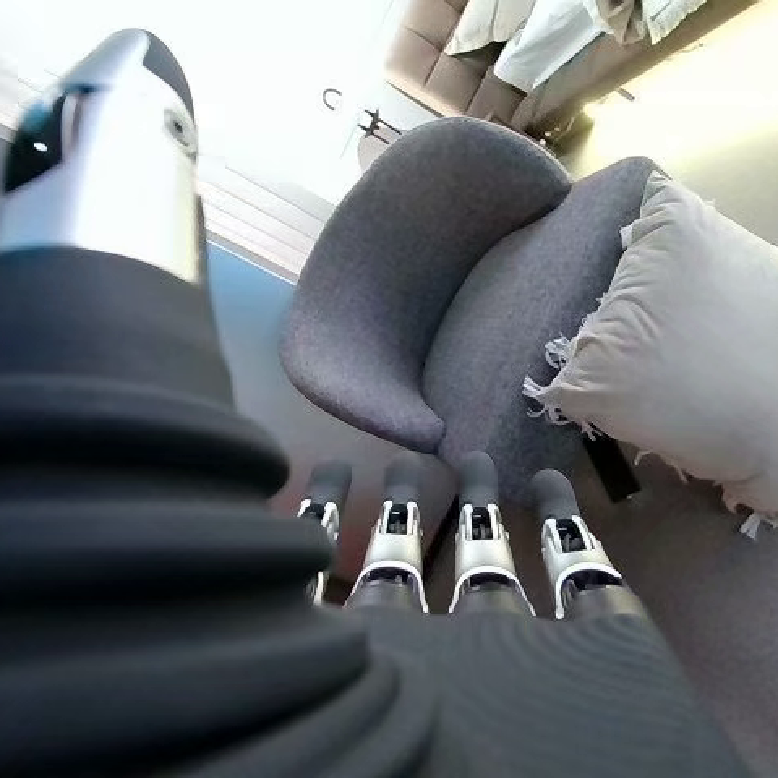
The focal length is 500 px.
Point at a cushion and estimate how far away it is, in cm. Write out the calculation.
Pixel: (709, 360)
Opposite edges: (659, 454), (772, 245)
Size in pixels = √((772 − 659)² + (454 − 245)²) = 238 px
Real size ≈ 33.5 cm
Depth = focal length × real size ÷ size in pixels = 500 × 33.5 ÷ 238 = 70.4 cm
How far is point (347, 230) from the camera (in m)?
1.32
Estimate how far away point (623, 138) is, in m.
1.72
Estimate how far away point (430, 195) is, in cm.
120.2
